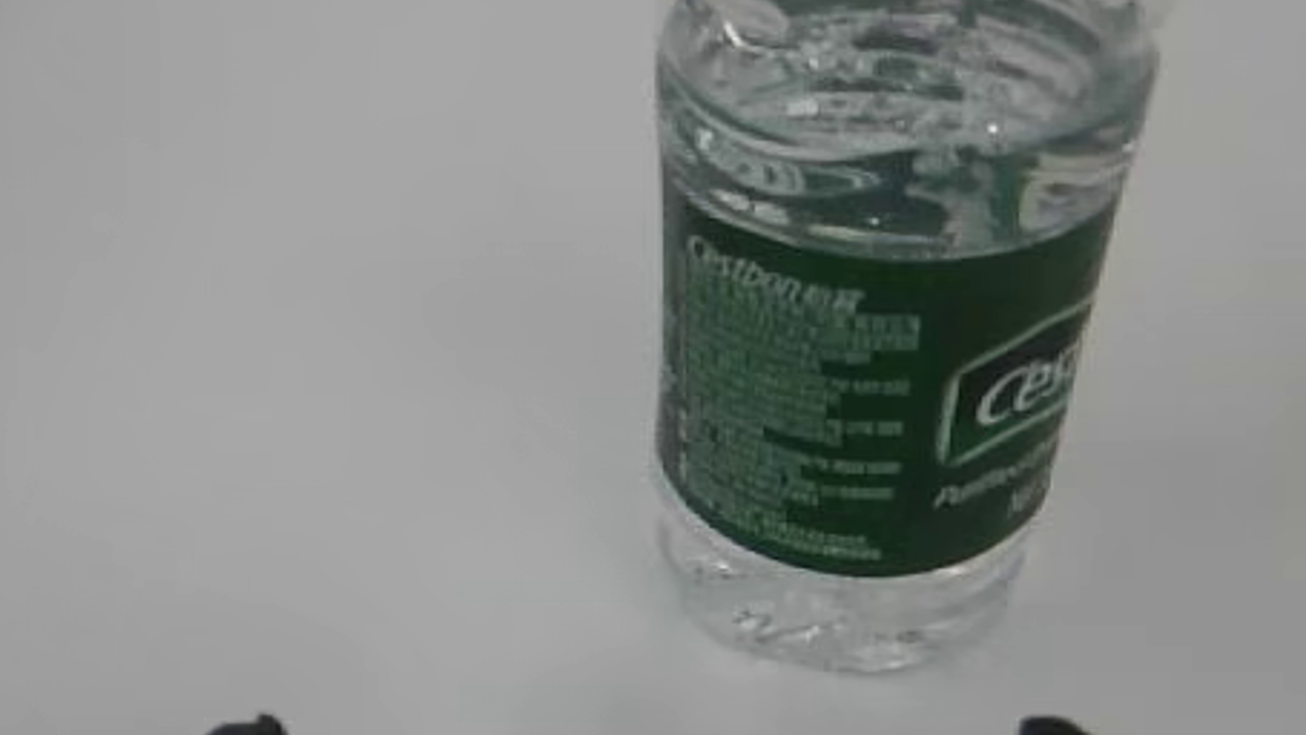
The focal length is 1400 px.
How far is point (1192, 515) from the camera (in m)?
0.24
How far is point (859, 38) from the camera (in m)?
0.16
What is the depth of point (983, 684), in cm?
21.6
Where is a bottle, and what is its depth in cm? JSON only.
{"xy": [911, 30], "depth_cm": 15.6}
